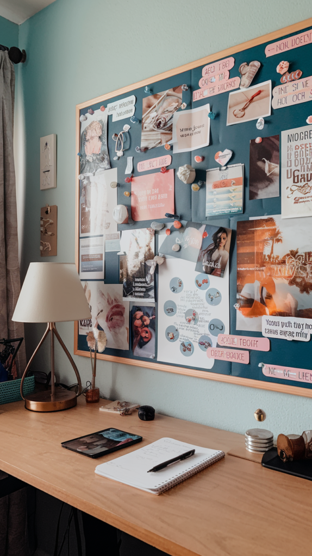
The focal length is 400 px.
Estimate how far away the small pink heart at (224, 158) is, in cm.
134.1
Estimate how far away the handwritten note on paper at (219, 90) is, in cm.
136.0
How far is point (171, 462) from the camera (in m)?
1.038
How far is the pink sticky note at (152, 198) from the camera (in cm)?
153.4
